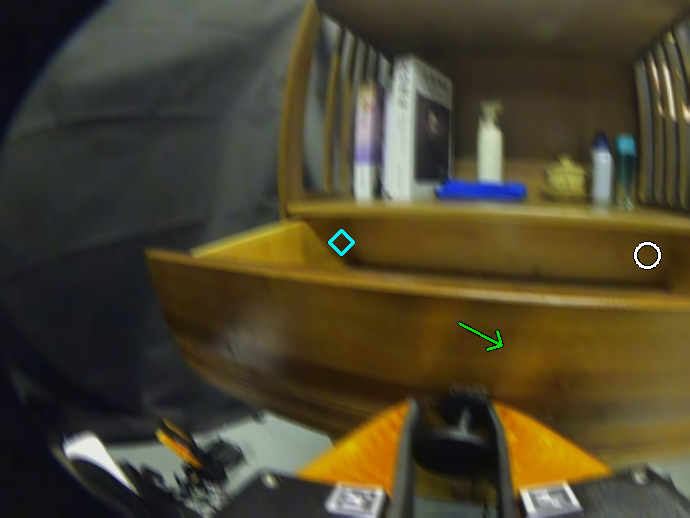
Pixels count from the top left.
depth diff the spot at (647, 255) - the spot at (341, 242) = -20.9cm
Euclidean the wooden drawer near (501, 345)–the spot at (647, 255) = 36.7cm
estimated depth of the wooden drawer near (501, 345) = 12.3cm
